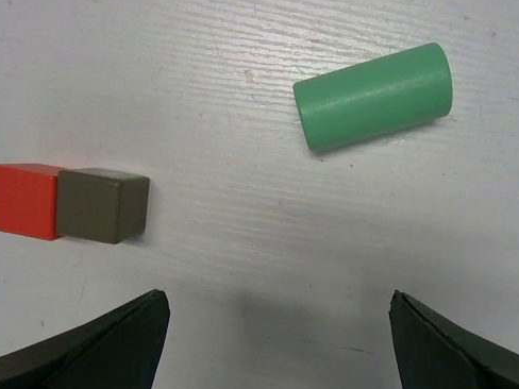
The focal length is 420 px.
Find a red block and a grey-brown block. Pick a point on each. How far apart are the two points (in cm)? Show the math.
Red block: pixel (24, 186), depth ≈ 18.0 cm
Grey-brown block: pixel (100, 202), depth ≈ 17.9 cm
Gap across the image ≈ 3.5 cm
Depth gap = 18.0 - 17.9 = 0.1 cm
Straight-line distance = √(gap across the image² + depth gap²) = √(3.5² + 0.1²) = 3.5 cm
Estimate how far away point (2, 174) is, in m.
0.18
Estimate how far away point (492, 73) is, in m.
0.18
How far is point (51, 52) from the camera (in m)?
0.20
